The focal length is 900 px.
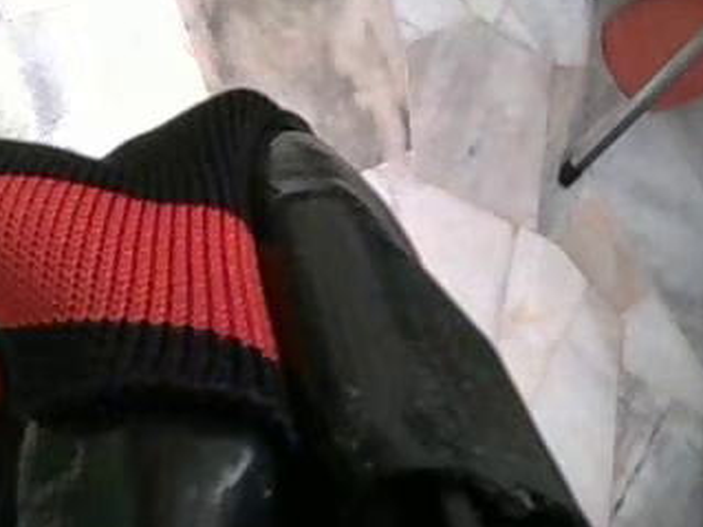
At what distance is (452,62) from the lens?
1.29m

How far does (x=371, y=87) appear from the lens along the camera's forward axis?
1171 millimetres

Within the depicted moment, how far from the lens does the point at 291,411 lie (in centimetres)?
6.2

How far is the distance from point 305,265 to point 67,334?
0.02 metres

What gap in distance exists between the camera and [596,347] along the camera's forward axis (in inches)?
51.65

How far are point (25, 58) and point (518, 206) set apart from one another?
71.8 cm

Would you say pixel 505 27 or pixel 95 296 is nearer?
pixel 95 296

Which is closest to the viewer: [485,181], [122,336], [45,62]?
[122,336]

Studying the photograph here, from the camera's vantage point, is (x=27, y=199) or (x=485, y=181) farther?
(x=485, y=181)

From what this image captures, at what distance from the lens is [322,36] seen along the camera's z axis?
114.0 centimetres

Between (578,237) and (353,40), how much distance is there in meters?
0.45

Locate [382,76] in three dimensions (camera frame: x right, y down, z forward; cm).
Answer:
(4.0, -24.7, 118.9)

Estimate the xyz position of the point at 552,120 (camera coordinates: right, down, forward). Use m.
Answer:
(0.300, -0.216, 1.382)

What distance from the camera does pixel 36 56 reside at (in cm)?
87.1

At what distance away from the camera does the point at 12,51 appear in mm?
857

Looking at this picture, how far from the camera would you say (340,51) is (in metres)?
1.15

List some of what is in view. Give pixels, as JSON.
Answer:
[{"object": "red collar band", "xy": [76, 256]}]
